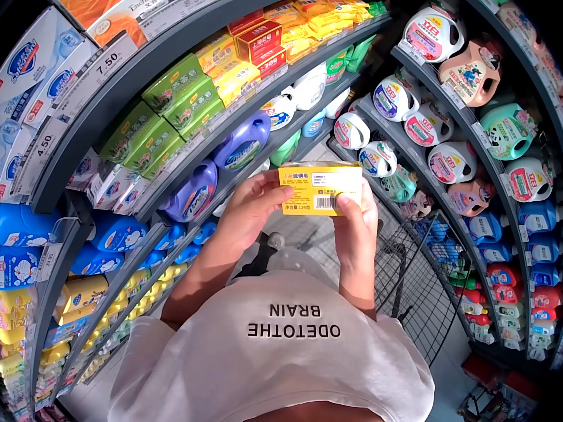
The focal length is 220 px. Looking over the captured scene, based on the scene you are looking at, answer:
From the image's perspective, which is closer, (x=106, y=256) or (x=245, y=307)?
(x=245, y=307)

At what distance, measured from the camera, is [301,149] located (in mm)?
1254

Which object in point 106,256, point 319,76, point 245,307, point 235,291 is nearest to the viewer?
point 245,307

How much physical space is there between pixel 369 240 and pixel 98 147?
1.273 feet

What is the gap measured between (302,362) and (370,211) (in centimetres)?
19.7

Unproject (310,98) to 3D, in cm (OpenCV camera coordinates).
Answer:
(12.1, -44.4, 76.8)

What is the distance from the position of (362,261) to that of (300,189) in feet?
0.41

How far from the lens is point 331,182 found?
9.87 inches

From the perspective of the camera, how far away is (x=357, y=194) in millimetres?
248

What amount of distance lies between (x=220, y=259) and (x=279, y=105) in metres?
0.61

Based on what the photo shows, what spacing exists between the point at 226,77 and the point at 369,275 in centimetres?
43.5

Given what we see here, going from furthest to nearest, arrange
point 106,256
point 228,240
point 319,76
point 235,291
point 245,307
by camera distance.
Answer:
1. point 319,76
2. point 106,256
3. point 228,240
4. point 235,291
5. point 245,307

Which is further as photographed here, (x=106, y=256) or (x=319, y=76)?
(x=319, y=76)

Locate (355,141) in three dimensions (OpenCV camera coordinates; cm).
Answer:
(42.9, -39.5, 114.0)

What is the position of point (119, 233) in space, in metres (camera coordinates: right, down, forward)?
(-0.373, 0.049, 0.396)

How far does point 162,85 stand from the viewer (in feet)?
0.77

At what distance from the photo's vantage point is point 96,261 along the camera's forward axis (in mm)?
389

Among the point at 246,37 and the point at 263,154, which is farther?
the point at 263,154

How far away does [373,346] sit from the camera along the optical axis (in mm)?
190

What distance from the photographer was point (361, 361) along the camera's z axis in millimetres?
174

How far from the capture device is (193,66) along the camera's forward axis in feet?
0.81

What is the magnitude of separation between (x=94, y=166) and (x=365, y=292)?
1.613ft

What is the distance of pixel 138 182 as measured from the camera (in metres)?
0.34
